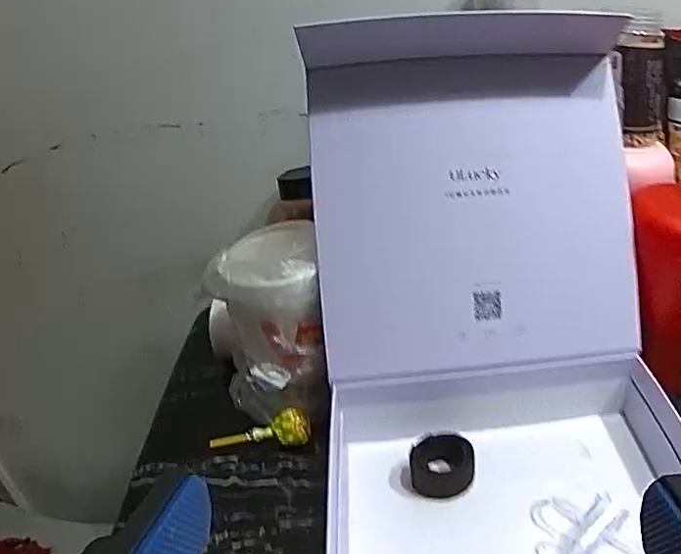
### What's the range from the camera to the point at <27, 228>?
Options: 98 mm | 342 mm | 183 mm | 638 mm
638 mm

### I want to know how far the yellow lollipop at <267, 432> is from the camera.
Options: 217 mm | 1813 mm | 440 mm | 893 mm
440 mm

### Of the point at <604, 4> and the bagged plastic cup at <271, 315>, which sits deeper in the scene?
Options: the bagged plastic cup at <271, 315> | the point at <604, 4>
the point at <604, 4>

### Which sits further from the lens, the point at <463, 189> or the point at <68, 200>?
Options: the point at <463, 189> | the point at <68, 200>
the point at <68, 200>

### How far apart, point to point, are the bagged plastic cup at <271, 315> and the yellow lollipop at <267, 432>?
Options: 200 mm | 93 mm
93 mm

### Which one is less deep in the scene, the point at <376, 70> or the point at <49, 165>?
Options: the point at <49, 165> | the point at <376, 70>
the point at <376, 70>

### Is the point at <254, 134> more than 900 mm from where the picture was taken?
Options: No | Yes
No

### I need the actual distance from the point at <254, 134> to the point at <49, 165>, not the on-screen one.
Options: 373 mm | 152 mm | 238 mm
238 mm

